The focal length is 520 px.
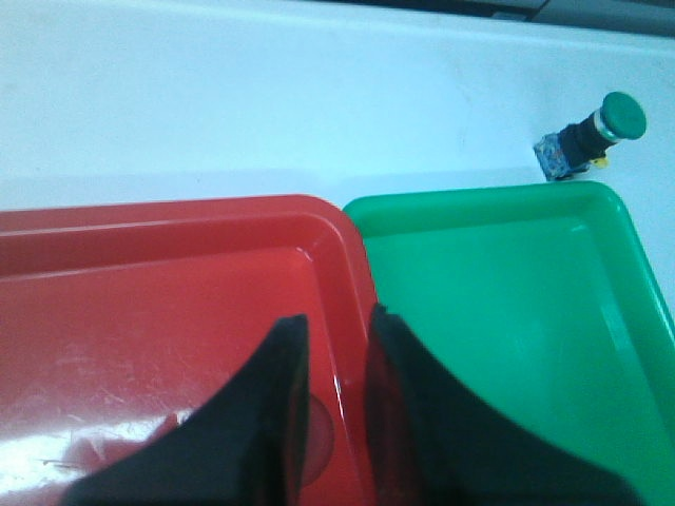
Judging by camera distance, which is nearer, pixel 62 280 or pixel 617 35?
pixel 62 280

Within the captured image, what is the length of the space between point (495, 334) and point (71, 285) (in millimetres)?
266

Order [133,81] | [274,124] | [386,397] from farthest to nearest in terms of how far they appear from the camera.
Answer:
[274,124] > [133,81] > [386,397]

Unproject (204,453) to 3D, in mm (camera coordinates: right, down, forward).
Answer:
(-17, 28, 66)

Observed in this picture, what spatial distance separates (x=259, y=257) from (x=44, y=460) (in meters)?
0.146

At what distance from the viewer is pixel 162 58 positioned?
1.124 feet

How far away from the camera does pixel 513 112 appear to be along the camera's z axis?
1.469 ft

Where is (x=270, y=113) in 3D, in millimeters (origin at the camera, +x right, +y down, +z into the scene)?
(-47, -81, 359)

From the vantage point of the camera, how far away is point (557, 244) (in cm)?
41.1

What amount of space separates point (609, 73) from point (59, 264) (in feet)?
1.670

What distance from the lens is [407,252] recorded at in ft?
1.170

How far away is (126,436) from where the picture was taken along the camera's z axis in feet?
0.849

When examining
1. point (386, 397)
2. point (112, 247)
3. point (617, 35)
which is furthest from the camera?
point (617, 35)

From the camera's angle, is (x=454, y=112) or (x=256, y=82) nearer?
(x=256, y=82)

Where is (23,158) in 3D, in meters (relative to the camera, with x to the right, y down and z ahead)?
(-0.174, -0.039, 0.289)

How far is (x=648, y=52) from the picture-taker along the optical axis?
21.76 inches

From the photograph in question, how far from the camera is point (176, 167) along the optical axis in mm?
321

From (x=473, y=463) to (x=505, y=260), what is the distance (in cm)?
34.0

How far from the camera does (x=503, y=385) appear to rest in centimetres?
34.5

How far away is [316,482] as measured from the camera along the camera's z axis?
280mm

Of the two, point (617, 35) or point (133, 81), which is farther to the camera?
point (617, 35)

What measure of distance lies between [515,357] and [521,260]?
75 millimetres
